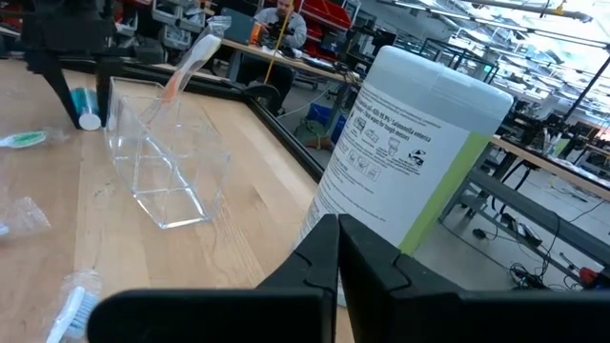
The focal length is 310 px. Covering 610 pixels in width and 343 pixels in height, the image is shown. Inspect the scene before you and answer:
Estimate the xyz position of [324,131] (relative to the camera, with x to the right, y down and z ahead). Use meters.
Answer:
(0.189, -0.434, 3.207)

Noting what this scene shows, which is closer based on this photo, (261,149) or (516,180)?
(261,149)

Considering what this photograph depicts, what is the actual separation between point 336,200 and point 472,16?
515.1cm

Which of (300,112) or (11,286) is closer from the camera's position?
(11,286)

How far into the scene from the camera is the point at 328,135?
10.440ft

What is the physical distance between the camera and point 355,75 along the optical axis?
298.7cm

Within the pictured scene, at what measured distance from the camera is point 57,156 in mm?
318

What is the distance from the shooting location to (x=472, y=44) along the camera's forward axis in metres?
4.43

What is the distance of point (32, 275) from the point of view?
20.5cm

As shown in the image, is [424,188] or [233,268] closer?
[424,188]

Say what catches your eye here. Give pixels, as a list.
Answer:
- small clear plastic cup (168, 156)

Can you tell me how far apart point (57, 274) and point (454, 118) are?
28.8 centimetres

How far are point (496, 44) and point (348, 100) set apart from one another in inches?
102.50

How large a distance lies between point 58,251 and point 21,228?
0.04 meters

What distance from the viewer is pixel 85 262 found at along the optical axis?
227 millimetres

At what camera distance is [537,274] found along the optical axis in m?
2.34

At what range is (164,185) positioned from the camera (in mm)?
341

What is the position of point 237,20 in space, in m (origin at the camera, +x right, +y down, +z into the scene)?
(-0.462, -1.028, 2.072)
